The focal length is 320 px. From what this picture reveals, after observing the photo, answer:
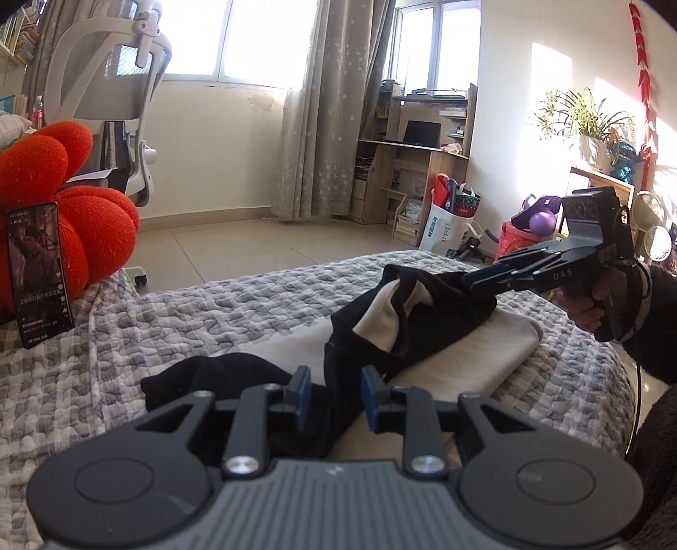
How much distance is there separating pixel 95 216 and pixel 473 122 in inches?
91.80

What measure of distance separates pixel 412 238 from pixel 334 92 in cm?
127.8

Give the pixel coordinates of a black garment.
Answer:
(360, 309)

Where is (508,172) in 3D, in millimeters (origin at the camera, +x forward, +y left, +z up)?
(1717, -1135, 814)

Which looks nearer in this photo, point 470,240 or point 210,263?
point 210,263

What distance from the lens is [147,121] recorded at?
62.97 inches

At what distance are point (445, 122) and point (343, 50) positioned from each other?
98.9cm

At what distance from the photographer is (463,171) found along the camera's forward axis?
2.020 meters

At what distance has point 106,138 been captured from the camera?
669 millimetres

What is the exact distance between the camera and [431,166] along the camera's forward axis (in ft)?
6.419

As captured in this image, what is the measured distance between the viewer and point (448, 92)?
77.77 inches

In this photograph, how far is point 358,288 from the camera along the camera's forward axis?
0.438 metres

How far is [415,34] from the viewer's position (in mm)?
2098

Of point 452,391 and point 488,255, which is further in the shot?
point 488,255

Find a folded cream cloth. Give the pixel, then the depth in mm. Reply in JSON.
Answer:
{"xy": [487, 351], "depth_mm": 287}

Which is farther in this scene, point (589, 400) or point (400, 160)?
point (400, 160)

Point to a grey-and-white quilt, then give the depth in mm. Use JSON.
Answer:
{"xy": [212, 313], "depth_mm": 340}

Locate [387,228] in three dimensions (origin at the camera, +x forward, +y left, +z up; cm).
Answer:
(256.8, -44.4, 57.5)

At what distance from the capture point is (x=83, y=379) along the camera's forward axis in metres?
0.216

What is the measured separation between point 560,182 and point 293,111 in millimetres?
1832
